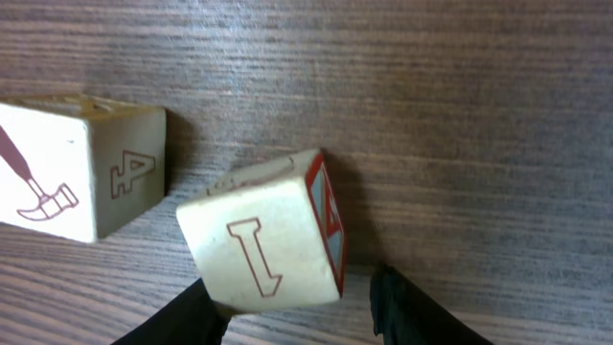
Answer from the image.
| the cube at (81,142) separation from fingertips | 6.9cm |
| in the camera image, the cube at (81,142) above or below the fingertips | above |
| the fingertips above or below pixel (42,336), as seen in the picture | above |
